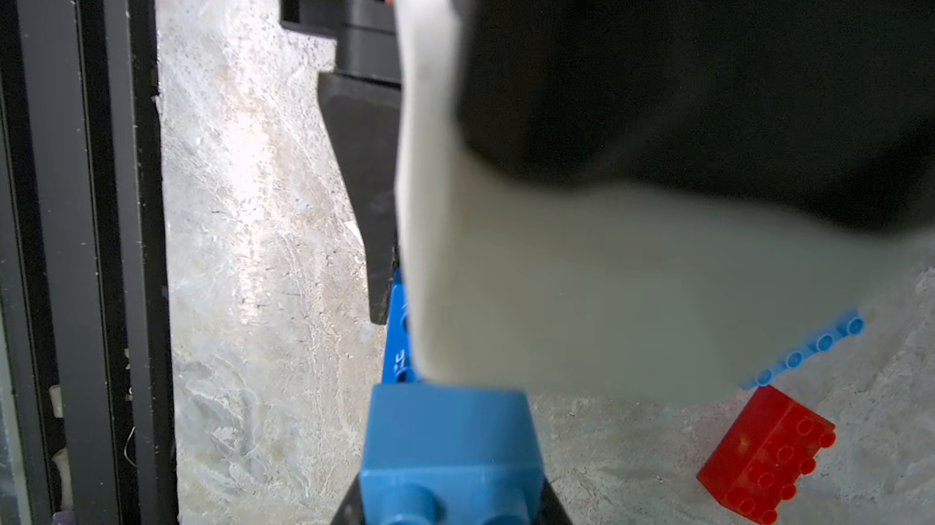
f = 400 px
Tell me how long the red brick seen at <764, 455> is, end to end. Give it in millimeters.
approx. 63 millimeters
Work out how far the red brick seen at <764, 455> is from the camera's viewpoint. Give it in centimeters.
approx. 20.5 centimeters
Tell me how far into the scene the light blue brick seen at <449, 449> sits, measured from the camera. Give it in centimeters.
approx. 7.6 centimeters
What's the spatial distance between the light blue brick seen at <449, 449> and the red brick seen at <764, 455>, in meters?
approx. 0.217 meters
